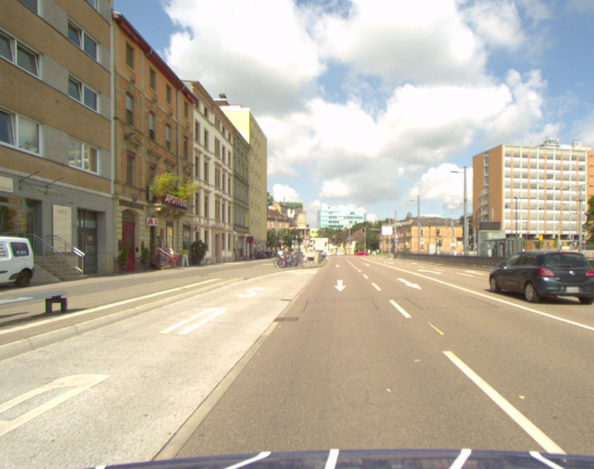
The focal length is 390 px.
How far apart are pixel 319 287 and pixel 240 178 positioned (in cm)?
3892

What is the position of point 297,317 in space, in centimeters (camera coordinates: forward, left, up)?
(978, -6, -210)

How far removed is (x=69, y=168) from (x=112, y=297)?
36.1 feet

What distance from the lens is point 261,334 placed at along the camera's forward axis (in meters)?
7.90

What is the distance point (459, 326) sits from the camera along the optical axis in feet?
26.2

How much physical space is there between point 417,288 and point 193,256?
24.6m

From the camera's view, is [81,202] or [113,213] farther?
[113,213]

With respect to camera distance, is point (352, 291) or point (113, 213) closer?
point (352, 291)

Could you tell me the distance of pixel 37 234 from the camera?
60.9 feet

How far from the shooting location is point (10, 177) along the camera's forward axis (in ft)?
55.9

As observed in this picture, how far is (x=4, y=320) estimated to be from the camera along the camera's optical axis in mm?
8986

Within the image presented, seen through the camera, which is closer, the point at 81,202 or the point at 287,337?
the point at 287,337

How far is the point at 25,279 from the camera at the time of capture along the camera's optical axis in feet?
48.3

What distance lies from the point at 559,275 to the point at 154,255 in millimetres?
26687

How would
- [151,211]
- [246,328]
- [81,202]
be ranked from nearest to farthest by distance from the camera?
[246,328], [81,202], [151,211]

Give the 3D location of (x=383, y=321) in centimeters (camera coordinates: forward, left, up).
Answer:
(907, -210, -208)

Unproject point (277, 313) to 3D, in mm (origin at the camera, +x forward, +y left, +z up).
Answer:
(10316, 454, -2107)

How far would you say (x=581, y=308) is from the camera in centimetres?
998

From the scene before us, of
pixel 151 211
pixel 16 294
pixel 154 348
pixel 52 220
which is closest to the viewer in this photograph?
pixel 154 348

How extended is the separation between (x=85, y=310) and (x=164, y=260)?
61.1 ft

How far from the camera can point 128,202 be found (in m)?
25.4

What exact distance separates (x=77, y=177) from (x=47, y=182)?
2189mm

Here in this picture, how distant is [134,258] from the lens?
2676 centimetres
